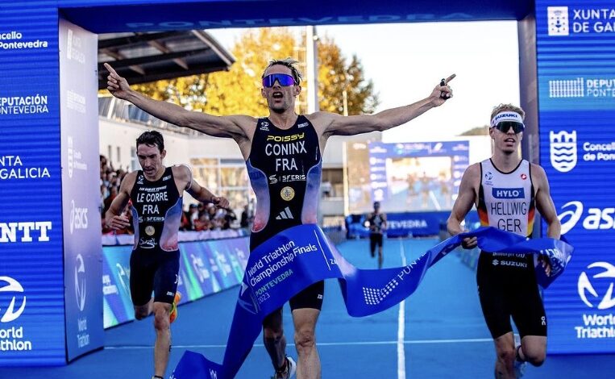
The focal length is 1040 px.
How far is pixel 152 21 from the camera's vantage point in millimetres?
12438

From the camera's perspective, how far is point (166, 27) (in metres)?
12.7

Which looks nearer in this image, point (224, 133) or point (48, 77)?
point (224, 133)

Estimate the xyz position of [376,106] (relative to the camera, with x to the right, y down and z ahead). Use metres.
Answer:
(5.31, -6.39, 79.69)

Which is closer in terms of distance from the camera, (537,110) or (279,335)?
(279,335)

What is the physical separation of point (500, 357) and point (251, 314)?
6.33 ft

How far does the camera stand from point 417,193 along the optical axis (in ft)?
183

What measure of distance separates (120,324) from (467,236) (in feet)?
32.0

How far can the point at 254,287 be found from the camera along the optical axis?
299 inches

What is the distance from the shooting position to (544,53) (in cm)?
1189

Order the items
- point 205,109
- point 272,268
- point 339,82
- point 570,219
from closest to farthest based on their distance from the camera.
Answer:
point 272,268
point 570,219
point 205,109
point 339,82

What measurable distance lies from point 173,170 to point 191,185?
25cm

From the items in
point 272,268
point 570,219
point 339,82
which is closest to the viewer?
point 272,268

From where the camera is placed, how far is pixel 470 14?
12.3m

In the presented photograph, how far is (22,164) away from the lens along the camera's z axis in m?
12.1

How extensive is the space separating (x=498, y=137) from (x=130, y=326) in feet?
31.5

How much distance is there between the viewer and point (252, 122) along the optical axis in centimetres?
802

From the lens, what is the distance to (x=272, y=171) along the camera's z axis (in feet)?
25.8

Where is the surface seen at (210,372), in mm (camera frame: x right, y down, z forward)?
(-730, 1383, 7848)

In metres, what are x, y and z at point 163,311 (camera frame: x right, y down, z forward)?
(-1.36, 1.15, 9.83)

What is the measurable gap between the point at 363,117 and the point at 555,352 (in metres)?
4.93

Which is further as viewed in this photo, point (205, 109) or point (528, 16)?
point (205, 109)

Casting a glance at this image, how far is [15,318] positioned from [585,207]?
263 inches
